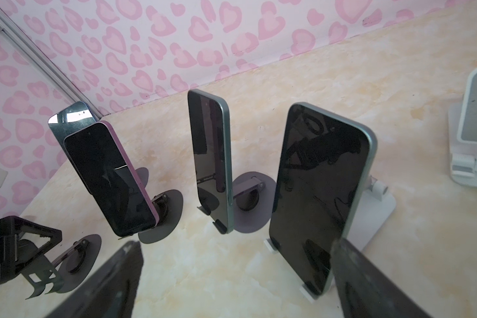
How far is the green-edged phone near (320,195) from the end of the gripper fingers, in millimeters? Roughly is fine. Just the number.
100
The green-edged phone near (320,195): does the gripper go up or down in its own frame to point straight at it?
down
